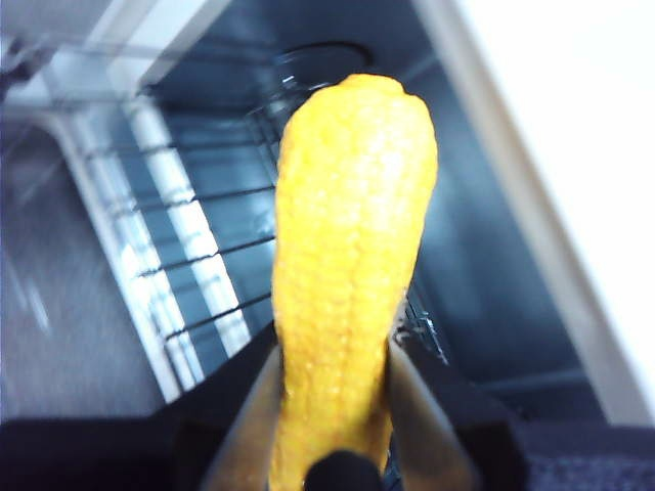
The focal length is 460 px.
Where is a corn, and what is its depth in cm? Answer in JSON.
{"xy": [358, 163], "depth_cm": 9.7}
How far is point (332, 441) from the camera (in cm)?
11.2
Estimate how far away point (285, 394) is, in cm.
11.5
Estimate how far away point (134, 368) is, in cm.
22.2
